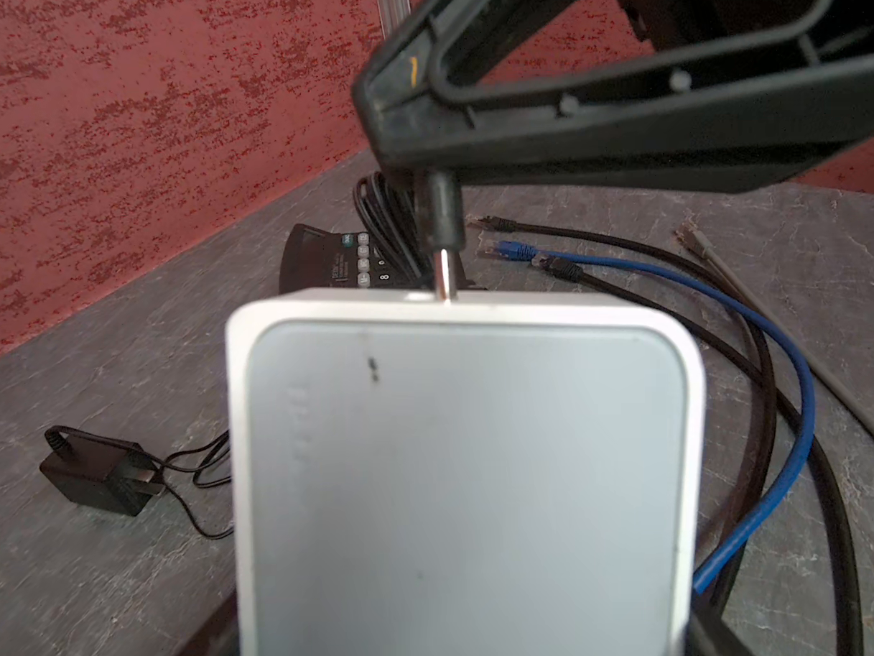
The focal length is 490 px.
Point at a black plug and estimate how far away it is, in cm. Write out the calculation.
Pixel: (103, 473)
Endpoints: (94, 507), (109, 439)
Size in pixels = √((109 - 94)² + (507 - 439)²) = 70 px
Actual size ≈ 3.9 cm
Depth = focal length · actual size / size in pixels = 490 · 3.9 / 70 = 27.3 cm
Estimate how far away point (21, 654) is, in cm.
23.2
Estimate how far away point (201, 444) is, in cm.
31.6
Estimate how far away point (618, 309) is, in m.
0.068
